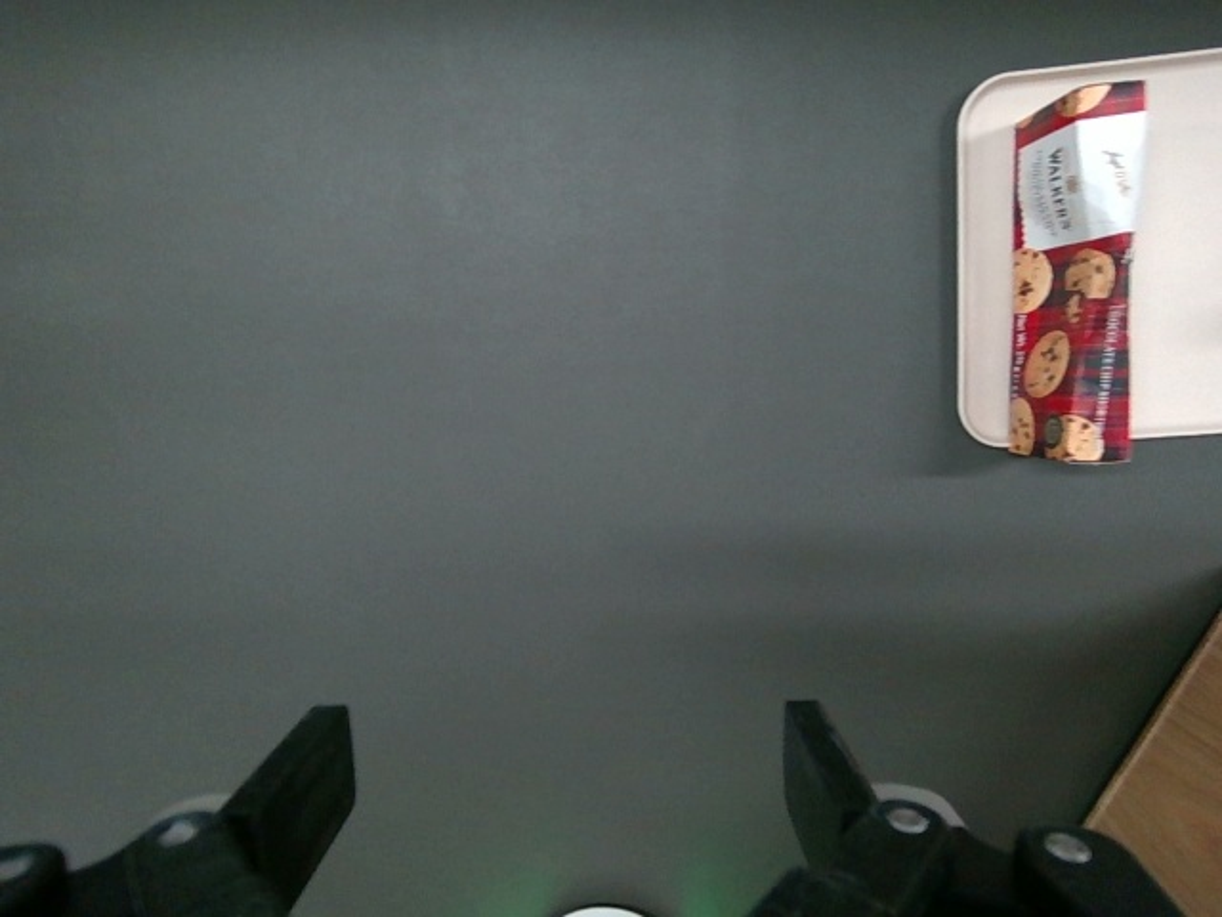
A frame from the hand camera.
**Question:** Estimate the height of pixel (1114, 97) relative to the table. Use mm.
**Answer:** 75mm

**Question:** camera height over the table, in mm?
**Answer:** 581mm

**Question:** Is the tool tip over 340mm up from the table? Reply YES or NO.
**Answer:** YES

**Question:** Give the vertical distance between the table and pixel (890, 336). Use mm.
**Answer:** 0mm

